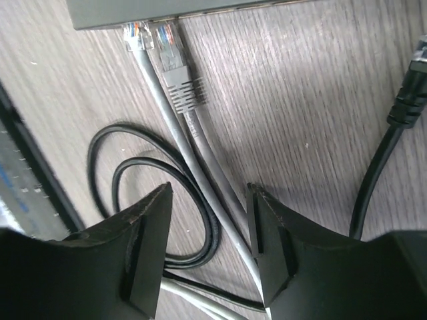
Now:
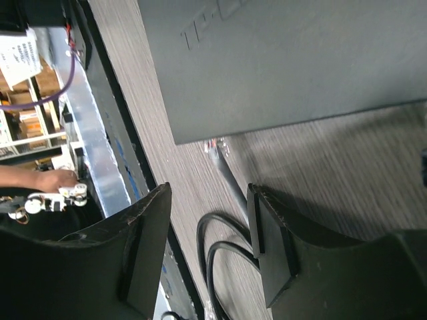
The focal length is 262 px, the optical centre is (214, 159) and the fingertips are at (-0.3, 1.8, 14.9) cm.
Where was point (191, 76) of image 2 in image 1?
out of view
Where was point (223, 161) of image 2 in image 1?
[146, 55]
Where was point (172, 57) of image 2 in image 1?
out of view
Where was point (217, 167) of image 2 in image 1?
[140, 62]
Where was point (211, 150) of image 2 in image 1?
[135, 38]
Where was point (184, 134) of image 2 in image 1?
[93, 13]
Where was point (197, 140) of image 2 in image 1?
[115, 23]
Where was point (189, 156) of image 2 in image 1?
[76, 55]
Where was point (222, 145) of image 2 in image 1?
[146, 33]
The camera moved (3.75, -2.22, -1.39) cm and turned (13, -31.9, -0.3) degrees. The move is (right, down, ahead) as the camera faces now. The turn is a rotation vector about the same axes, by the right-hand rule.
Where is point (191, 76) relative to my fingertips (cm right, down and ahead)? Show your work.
In image 1: out of view, so can't triangulate
Depth by eye ~ 13.0 cm
Right of the camera = (x - centre x) * depth / focal length = (191 - 214) * 13.0 / 262 = -1.1 cm
Down from the camera = (y - centre y) * depth / focal length = (76 - 159) * 13.0 / 262 = -4.1 cm
Offset = (right, down, depth) - fingertips = (-1.1, -4.1, 13.0) - (-0.3, 1.8, 14.9) = (-0.8, -5.9, -1.9) cm
Between the fingers? no
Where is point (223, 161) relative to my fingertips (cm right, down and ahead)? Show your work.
In image 1: (146, 55)
Lens distortion: small
With the camera's turn undone = (146, 55) rotated by (-13, 31.9, 0.3) degrees = (296, 120)
Shift in x = 296 - 223 = 73 px
Pixels from centre = 296 - 214 = 82 px
Depth = (focal length * move right - pixels from centre * move ahead) / shift = (262 * 3.75 - 82 * (-1.39)) / 73 = (982.5 - (-113.98)) / 73 = 1096.48 / 73 = 15.0 cm
Right of the camera = (x - centre x) * depth / focal length = (223 - 214) * 15.0 / 262 = 0.5 cm
Down from the camera = (y - centre y) * depth / focal length = (161 - 159) * 15.0 / 262 = 0.1 cm
Offset = (right, down, depth) - fingertips = (0.5, 0.1, 15.0) - (-0.3, 1.8, 14.9) = (0.8, -1.7, 0.1) cm
Between the fingers? maybe
